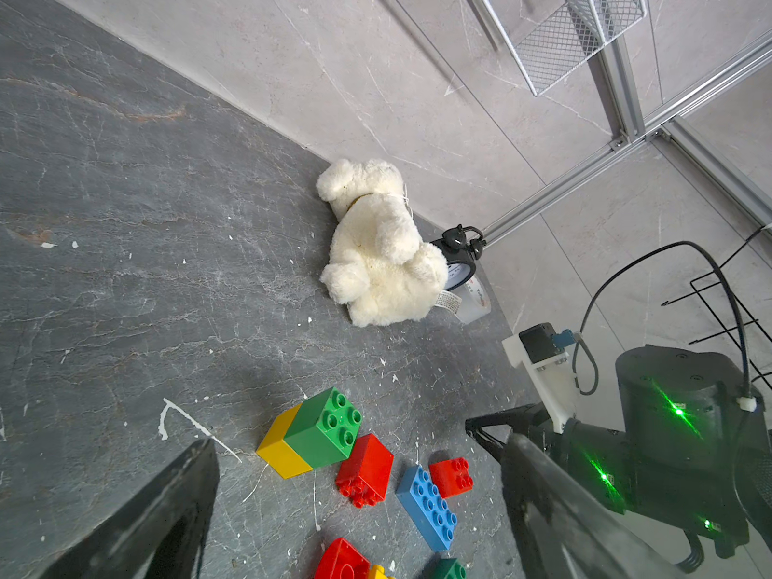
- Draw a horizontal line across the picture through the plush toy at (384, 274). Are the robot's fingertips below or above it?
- below
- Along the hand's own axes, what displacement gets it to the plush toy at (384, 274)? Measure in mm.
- 30 millimeters to the right / 85 millimeters down / 287 millimeters forward
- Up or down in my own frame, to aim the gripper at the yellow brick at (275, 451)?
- down
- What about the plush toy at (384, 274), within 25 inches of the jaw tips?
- yes
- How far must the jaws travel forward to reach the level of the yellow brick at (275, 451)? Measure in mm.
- approx. 97 millimeters
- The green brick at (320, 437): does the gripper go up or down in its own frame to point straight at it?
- down
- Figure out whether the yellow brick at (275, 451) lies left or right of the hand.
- left
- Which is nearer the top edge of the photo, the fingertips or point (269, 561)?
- the fingertips
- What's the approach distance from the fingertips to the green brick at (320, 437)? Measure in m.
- approx. 0.083 meters
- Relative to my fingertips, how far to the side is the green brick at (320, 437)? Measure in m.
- 0.026 meters to the left
